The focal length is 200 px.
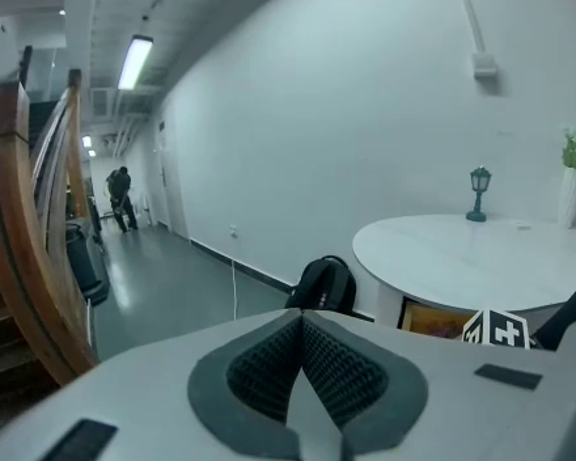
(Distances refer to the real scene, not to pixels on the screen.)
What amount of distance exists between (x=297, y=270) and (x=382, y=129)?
1.019m

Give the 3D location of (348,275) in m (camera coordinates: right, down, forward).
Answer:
(0.327, 0.248, 1.037)

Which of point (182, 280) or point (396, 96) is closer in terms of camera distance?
point (396, 96)

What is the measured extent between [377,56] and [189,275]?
7.203 feet

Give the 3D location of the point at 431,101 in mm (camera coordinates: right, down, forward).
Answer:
(570, -508, 580)

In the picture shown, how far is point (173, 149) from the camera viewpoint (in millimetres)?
2378

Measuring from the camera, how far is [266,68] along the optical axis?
3.449 feet

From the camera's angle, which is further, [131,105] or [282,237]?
[131,105]

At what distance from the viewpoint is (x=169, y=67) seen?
202.4cm

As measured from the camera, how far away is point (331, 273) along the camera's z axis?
1.056 m

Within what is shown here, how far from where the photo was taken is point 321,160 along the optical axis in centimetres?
100.8

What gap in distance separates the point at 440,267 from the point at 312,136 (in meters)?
0.909

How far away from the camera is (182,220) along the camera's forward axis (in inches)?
107.57

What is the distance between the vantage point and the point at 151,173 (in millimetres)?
3515

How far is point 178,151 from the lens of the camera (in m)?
2.271

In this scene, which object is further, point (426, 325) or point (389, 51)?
point (389, 51)

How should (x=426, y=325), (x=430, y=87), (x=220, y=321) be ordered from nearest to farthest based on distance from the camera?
(x=426, y=325) → (x=430, y=87) → (x=220, y=321)

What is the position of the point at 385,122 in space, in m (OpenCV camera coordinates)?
(0.425, -0.470, 0.733)

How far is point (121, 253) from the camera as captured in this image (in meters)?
2.392

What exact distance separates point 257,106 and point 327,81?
55.9 cm

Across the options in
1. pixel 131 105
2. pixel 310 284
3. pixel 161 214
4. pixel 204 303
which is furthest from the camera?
pixel 161 214

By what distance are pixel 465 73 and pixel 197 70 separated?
2.259m

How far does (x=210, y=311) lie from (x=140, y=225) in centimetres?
369.9
